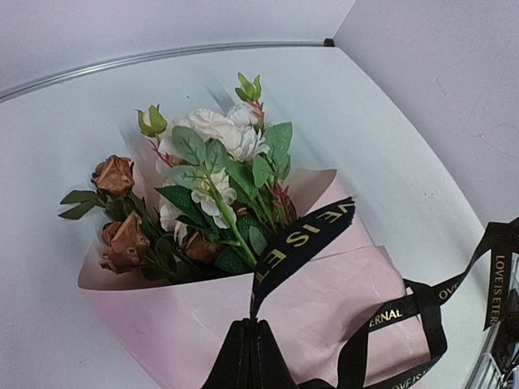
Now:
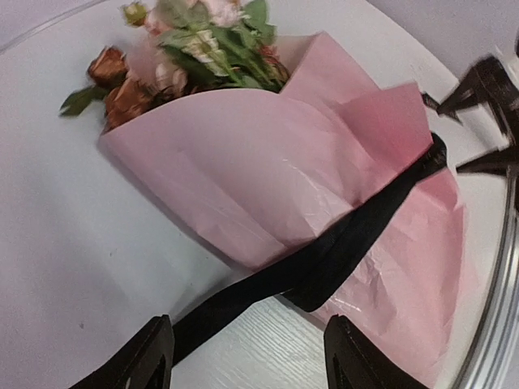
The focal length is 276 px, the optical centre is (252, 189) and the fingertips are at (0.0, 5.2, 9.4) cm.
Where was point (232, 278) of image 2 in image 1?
out of view
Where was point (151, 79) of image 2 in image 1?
[154, 213]
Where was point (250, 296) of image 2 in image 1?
out of view
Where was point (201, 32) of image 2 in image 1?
[213, 175]
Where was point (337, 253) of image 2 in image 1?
out of view
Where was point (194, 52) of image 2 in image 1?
[202, 199]
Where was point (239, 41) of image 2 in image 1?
[251, 179]
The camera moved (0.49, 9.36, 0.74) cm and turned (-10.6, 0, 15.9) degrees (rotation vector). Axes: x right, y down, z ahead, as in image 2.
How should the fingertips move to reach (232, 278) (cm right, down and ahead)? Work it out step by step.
Match in image 1: out of view, so can't triangulate
Estimated depth ≈ 20.7 cm
Right of the camera ≈ -1.5 cm
Down from the camera ≈ 7.0 cm
Offset = (right, down, depth) - fingertips = (-1.5, 7.0, 20.7) - (0.0, 5.2, 9.4) = (-1.5, 1.8, 11.3) cm
Between the fingers? no
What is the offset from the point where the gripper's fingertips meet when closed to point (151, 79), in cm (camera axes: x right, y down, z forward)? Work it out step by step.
Match in image 1: (154, 213)
Lens distortion: too large to triangulate
Estimated depth ≈ 20.9 cm
Right of the camera ≈ -8.5 cm
Down from the camera ≈ -9.2 cm
Offset = (right, down, depth) - fingertips = (-8.5, -9.2, 20.9) - (0.0, 5.2, 9.4) = (-8.5, -14.4, 11.5) cm
Between the fingers? no
